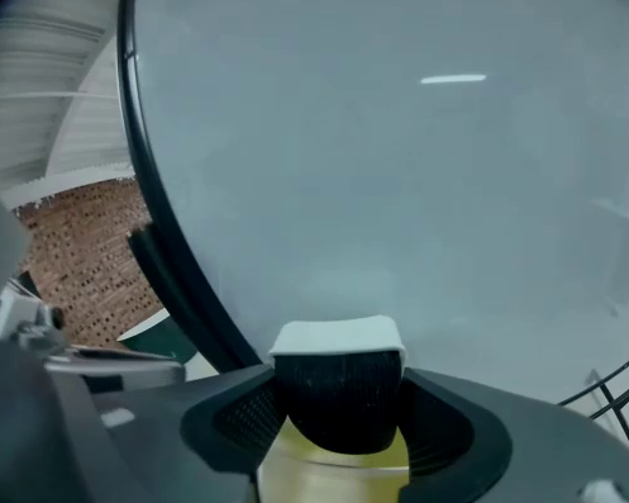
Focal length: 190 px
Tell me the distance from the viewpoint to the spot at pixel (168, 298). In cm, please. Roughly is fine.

Roughly 11 centimetres.

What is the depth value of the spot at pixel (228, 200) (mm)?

The depth is 82 millimetres.

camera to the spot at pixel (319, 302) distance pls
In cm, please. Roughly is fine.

Looks like 10 centimetres.

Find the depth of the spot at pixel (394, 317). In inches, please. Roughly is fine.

Close to 4 inches.

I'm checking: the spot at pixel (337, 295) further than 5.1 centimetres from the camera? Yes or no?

Yes

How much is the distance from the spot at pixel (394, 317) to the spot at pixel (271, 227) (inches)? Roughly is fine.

The distance is about 3 inches.

